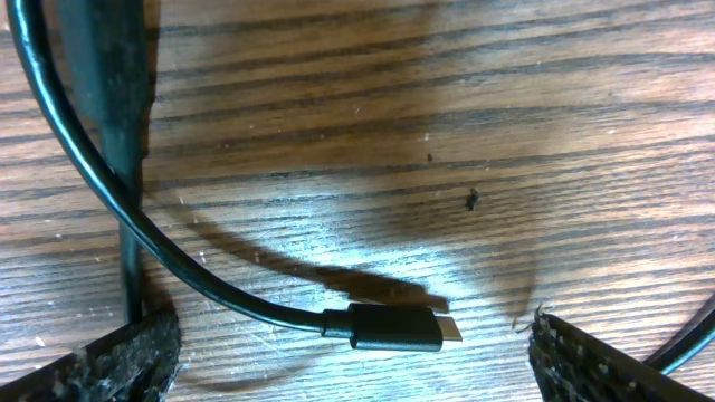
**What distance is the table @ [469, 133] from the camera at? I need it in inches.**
3.0 in

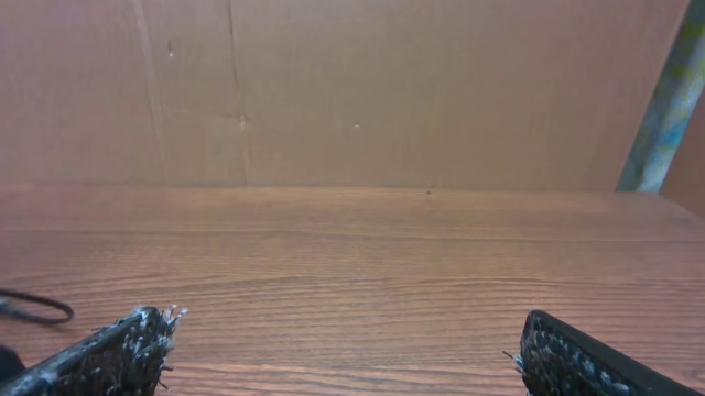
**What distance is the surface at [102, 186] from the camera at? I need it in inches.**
25.0 in

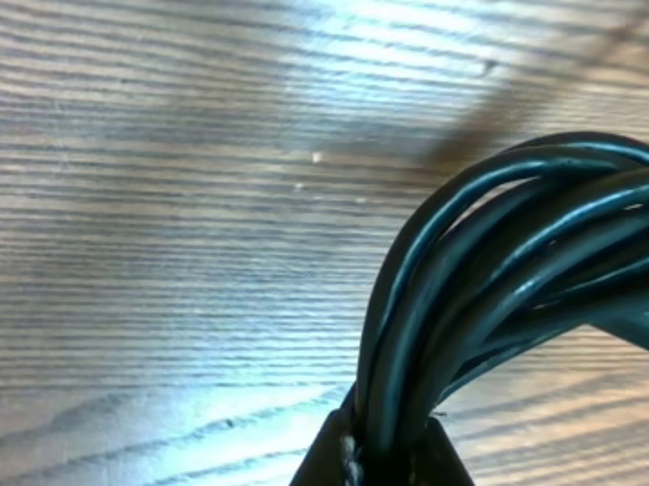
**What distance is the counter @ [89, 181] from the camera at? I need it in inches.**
7.1 in

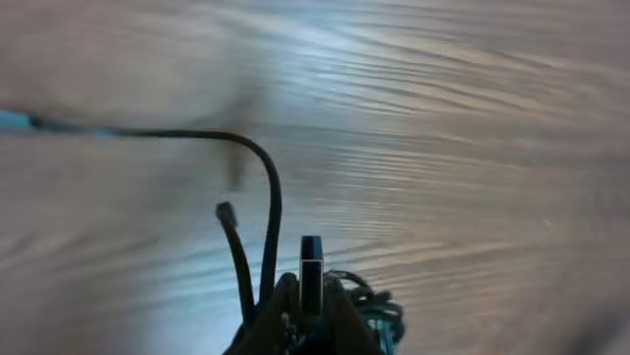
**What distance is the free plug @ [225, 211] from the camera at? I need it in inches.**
9.5 in

